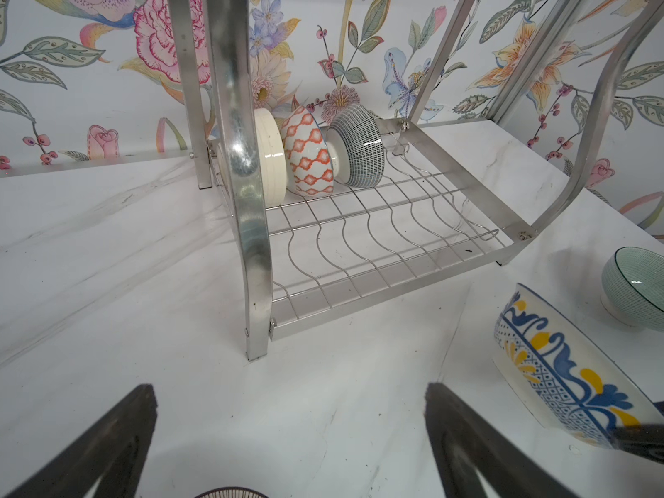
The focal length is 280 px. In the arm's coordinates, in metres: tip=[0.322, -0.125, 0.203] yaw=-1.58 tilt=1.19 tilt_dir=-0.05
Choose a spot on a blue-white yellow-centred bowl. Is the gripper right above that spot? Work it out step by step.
Blue-white yellow-centred bowl: pixel (573, 388)
Where the gripper would land: (266, 464)
Error right in the picture ≈ 0.197 m
Error up in the picture ≈ 0.028 m
Picture right, in the arm's axes = (cos(yaw), sin(yaw)) = (cos(-1.58), sin(-1.58)) = (-0.009, -1.000)
Picture up, in the arm's axes = (-sin(yaw), cos(yaw)) = (1.000, -0.009)
Move = error right · picture right + error up · picture up = 0.197 · (-0.009, -1.000) + 0.028 · (1.000, -0.009) = (0.026, -0.197) m
Goal = tip + move = (0.322, -0.125) + (0.026, -0.197) = (0.348, -0.322) m
Length of the move = √(0.026² + (-0.197)²) = 0.199 m
Lined up (within 0.02 m)? 0.199 ≥ 0.02, so no
